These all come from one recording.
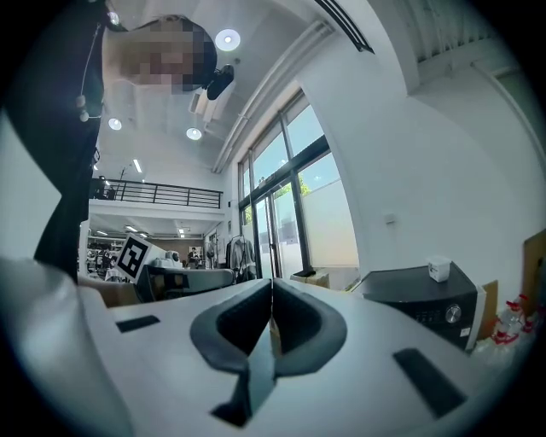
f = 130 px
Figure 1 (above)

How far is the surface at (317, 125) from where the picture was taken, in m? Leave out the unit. 1.96
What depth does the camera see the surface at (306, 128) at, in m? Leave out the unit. 2.18
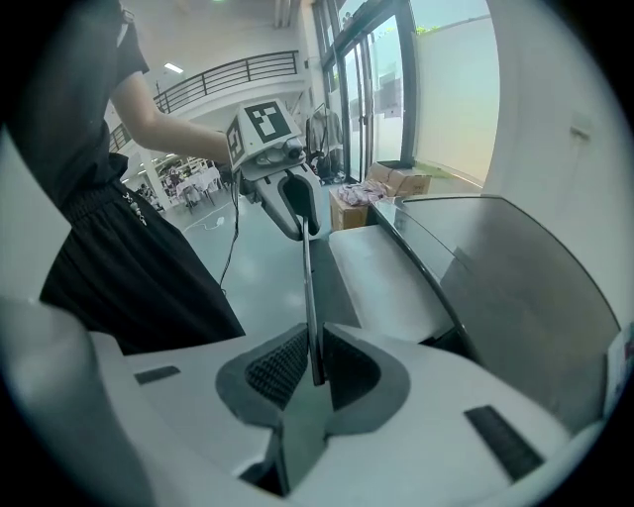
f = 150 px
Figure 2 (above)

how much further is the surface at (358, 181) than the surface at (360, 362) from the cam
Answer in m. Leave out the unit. 2.39
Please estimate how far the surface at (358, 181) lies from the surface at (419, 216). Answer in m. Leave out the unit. 2.63
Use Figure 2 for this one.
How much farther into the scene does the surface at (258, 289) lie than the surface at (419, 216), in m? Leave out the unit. 1.01
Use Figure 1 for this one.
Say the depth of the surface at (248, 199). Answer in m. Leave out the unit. 3.77
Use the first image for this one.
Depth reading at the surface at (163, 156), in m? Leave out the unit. 3.68
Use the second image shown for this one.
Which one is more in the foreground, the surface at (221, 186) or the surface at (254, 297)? surface at (254, 297)
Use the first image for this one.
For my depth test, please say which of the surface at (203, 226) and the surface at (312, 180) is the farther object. surface at (203, 226)
